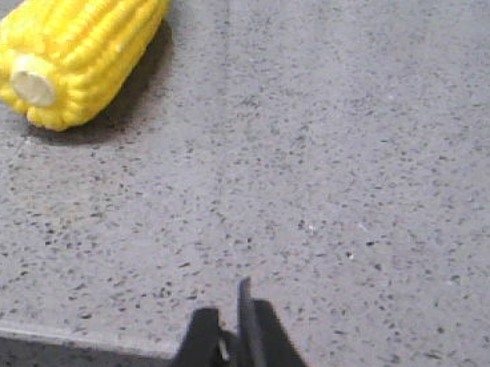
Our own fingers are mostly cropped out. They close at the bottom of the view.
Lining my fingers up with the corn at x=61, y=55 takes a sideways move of 6 cm left.
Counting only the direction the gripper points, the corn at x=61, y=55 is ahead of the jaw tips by 14 cm.
